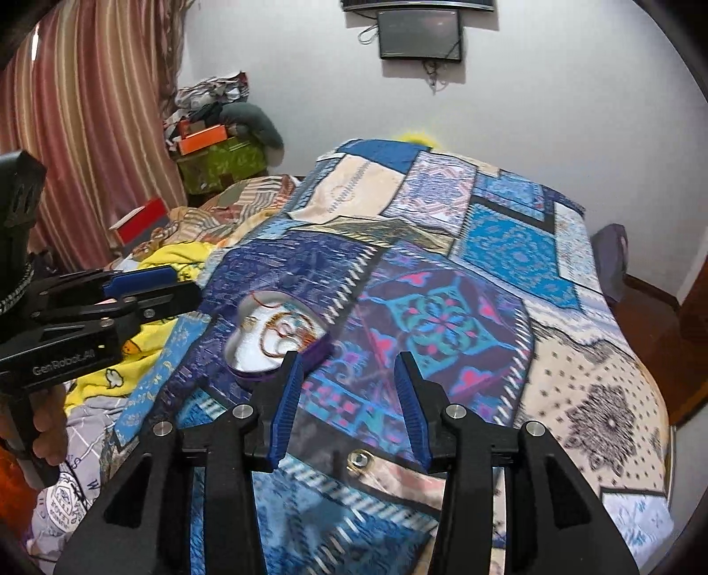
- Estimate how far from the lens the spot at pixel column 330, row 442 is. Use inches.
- Estimated at 7.9 inches.
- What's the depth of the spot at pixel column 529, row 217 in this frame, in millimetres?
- Its depth is about 519 millimetres.
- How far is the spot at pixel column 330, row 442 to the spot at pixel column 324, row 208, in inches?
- About 18.9 inches.
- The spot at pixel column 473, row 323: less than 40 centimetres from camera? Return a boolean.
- true
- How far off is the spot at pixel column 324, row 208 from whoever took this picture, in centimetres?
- Approximately 57.2 centimetres.
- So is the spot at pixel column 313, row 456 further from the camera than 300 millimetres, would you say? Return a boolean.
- false
